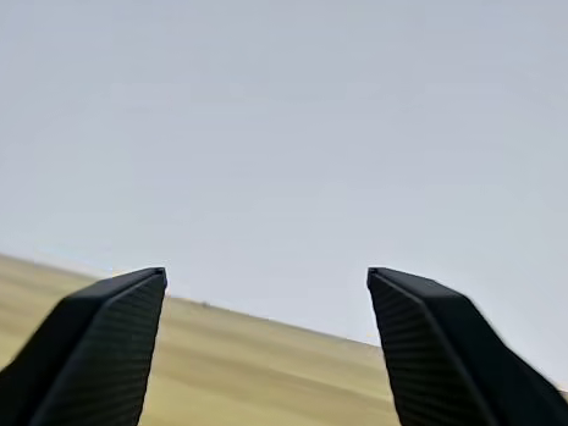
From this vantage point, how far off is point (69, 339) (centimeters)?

6.0 cm

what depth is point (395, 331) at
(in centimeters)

8.5 cm

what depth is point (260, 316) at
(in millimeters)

707 mm

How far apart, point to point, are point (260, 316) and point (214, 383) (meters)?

0.266 m

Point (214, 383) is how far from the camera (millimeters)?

444 mm

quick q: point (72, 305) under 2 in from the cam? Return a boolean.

False

